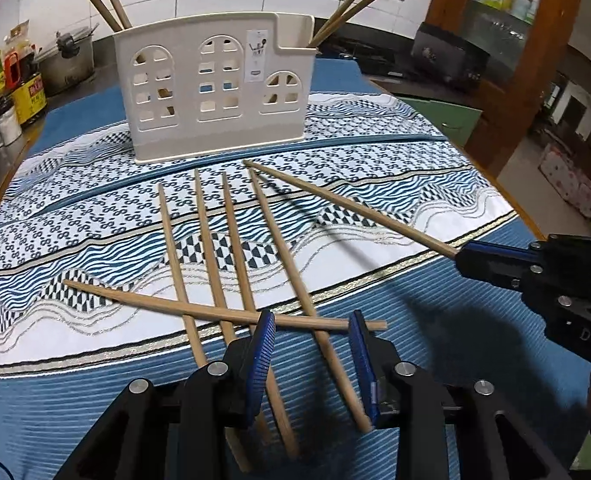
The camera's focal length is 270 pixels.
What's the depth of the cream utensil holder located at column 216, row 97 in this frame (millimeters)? 219 millimeters.
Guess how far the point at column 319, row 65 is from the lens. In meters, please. 0.481 meters.
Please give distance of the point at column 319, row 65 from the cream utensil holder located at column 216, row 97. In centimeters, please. 37.4 centimeters.
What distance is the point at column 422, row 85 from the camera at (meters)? 0.734 meters.
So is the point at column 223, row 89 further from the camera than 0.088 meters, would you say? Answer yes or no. Yes.
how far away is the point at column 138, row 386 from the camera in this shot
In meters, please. 0.065 meters.
